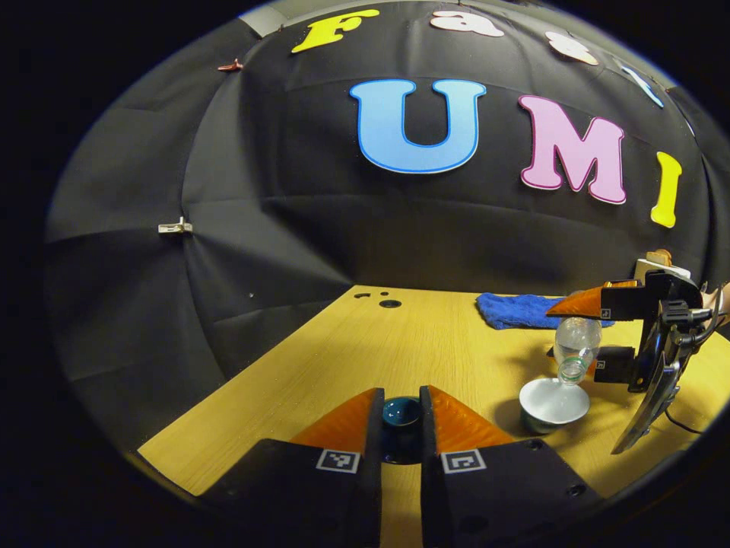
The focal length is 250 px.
Please report the distance between the lens and the blue cloth at [518, 310].
A) 704 mm
B) 442 mm
C) 1119 mm
B

How far does the open teacup at [554, 403] lie from the point of view of this shot?
A) 155 mm
B) 287 mm
A

Distance of the dark teal teacup lid at [401, 412] from the lens?
A) 110 mm
B) 60 mm
C) 33 mm
D) 18 mm
A

How far back from the lens is the wooden table at [366, 351]?
A) 217 mm
B) 379 mm
B

How far away from the viewer does the spot at pixel [446, 311] sit?
A) 2535 mm
B) 906 mm
C) 1516 mm
D) 542 mm
D

Find the distance between the spot at pixel [484, 110] and the camera.
A) 396 mm
B) 211 mm
A

